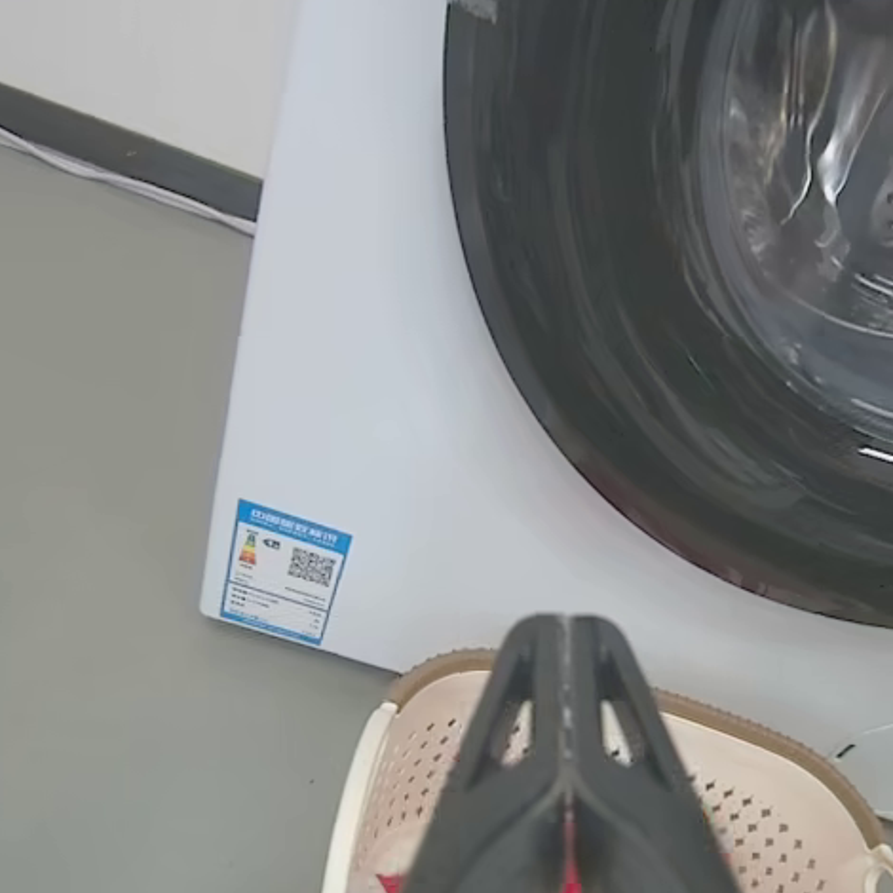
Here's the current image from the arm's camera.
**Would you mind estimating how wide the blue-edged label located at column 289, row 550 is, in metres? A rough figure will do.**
The real-world width of the blue-edged label located at column 289, row 550 is close to 0.07m.

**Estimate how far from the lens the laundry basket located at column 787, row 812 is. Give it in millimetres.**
The distance from the camera to the laundry basket located at column 787, row 812 is 559mm.

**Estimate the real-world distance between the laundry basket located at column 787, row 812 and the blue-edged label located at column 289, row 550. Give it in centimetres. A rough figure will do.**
distance from the laundry basket located at column 787, row 812 to the blue-edged label located at column 289, row 550 is roughly 34cm

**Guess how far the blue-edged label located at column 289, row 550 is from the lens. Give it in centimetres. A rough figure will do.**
The depth of the blue-edged label located at column 289, row 550 is 56cm.

